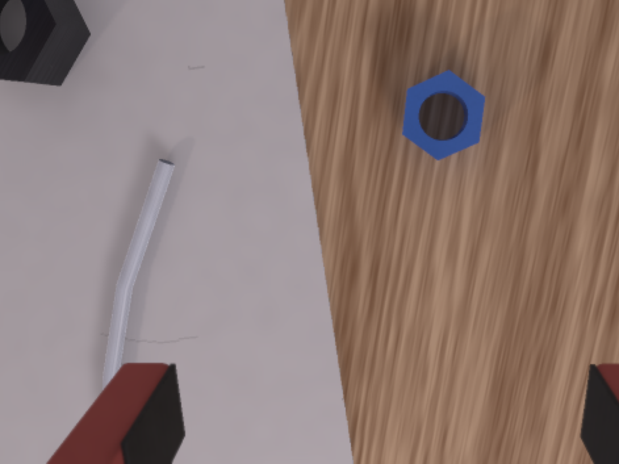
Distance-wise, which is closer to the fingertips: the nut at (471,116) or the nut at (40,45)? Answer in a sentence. The nut at (471,116) is nearest.
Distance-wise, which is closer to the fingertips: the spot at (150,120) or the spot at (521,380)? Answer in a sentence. The spot at (521,380) is nearest.
